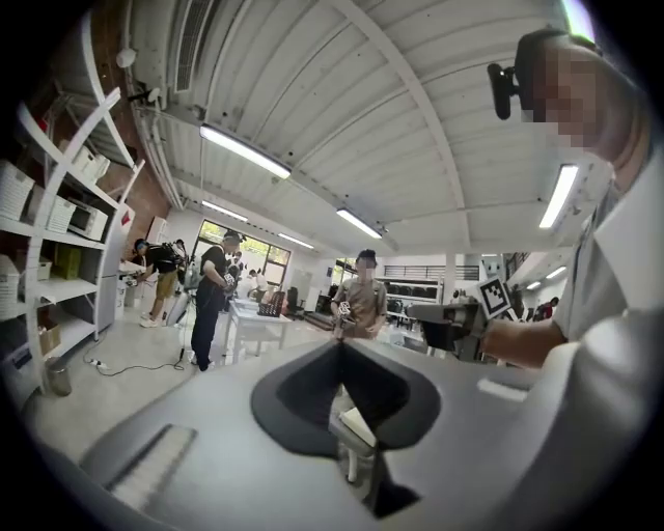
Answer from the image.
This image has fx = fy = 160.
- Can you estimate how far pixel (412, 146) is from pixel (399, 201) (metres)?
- ~1.13 metres
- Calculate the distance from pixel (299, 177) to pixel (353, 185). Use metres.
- ~0.88 metres
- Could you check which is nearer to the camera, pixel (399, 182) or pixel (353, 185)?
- pixel (399, 182)
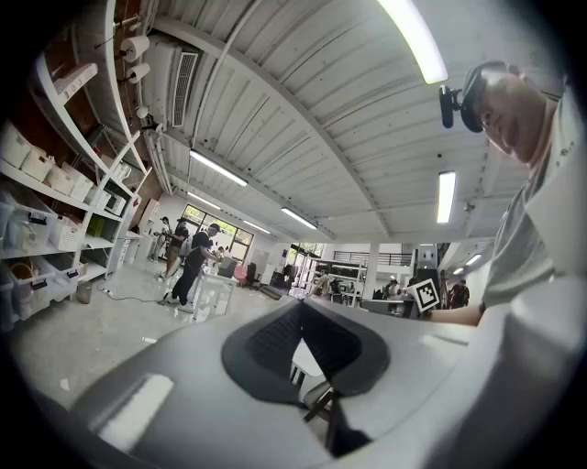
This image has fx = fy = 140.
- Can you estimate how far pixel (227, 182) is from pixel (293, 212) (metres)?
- ~2.01 metres
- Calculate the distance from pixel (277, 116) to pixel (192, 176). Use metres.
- ~3.58 metres
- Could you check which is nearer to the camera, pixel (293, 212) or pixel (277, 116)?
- pixel (277, 116)
